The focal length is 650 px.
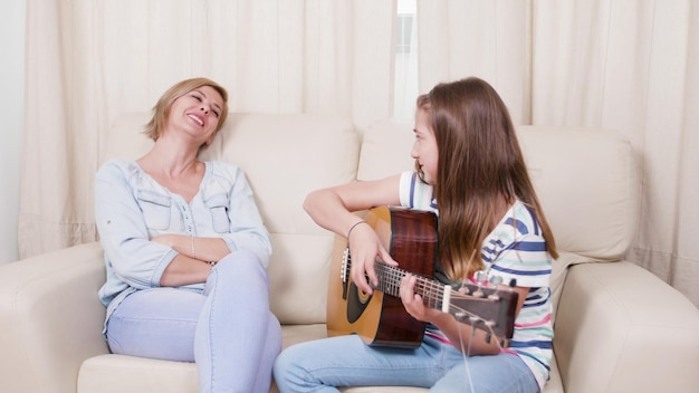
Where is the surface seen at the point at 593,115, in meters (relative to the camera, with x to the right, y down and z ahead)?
(0.80, -0.27, 2.14)

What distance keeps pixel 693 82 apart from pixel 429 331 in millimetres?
1205

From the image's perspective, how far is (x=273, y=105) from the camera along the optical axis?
2322 millimetres

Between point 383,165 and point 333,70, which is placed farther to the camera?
point 333,70

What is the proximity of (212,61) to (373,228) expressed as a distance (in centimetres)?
112

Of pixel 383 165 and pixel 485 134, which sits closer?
pixel 485 134

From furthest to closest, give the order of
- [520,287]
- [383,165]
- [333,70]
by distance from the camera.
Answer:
1. [333,70]
2. [383,165]
3. [520,287]

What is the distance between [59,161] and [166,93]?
673 millimetres

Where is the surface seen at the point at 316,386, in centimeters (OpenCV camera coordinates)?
(-7, 40, 136)

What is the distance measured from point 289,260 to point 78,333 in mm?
615

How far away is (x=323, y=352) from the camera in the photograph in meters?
1.40

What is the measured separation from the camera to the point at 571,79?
2.14 m

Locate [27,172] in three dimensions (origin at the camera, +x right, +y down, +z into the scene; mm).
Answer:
(-1169, -87, 2359)

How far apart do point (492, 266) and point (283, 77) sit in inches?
50.6

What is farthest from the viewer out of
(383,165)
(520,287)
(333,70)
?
(333,70)

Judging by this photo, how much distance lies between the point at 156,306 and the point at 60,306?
0.21 metres

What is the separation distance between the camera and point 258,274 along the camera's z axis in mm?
1541

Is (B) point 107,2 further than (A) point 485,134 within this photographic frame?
Yes

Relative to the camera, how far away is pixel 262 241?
5.82 ft

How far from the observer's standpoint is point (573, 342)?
1.47m

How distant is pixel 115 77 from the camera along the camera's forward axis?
239cm

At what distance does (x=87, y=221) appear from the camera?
243 centimetres

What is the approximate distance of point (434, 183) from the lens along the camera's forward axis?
142 centimetres
